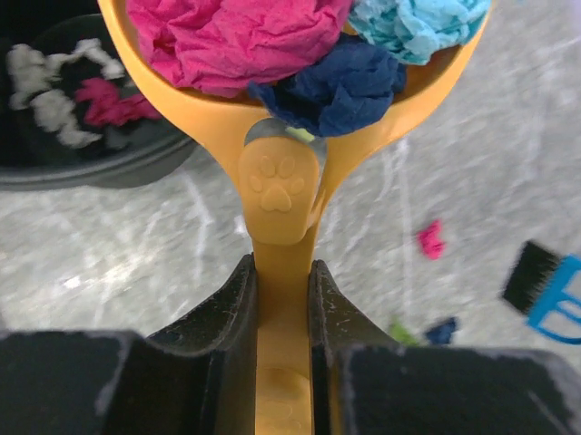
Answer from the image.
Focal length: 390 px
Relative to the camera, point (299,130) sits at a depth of 10.1 cm.
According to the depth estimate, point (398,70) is 9.4 cm from the camera.
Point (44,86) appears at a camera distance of 39.1 cm.
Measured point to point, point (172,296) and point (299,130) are 36.2 cm apart.
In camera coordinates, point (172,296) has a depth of 42.3 cm.
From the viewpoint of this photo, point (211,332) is 8.1 cm away.
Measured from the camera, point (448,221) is 51.7 cm away.
